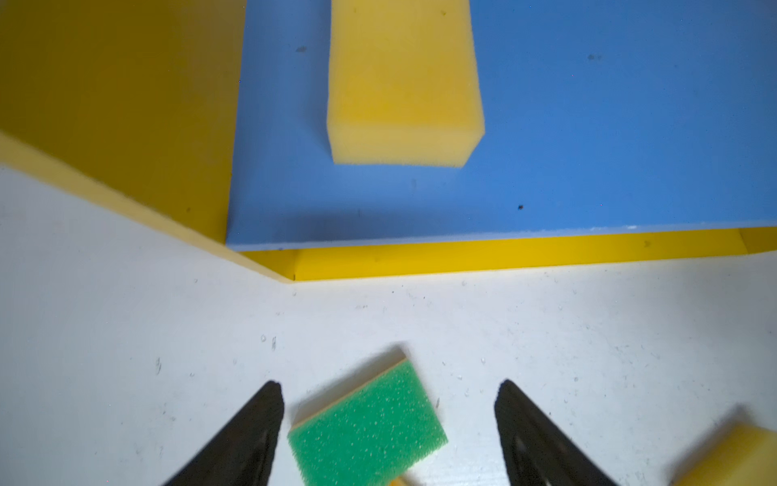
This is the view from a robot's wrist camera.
(1) If the photo is revealed on screen with an upward wipe, which of the green-topped sponge or the yellow block near x=403, y=83 shows up first?
a: the green-topped sponge b: the yellow block
Solution: a
(2) With y measured upward from the image's bottom edge, which of the yellow block near x=403, y=83 or the green-topped sponge comes first when sorting by y ascending?
a: the green-topped sponge b: the yellow block
Solution: a
